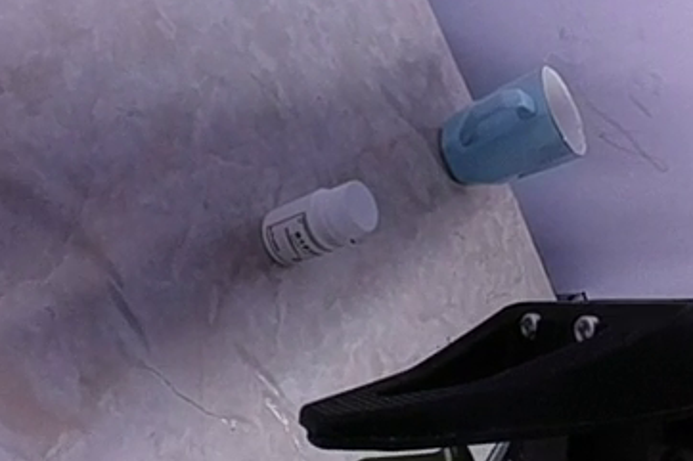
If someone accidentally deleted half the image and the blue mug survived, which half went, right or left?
Left.
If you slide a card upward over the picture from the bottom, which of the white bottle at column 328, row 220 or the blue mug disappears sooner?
The white bottle.
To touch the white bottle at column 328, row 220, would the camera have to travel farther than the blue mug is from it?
No.
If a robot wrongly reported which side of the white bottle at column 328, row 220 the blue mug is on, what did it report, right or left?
Left.
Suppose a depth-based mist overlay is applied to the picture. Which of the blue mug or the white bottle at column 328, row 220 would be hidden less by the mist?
The white bottle.
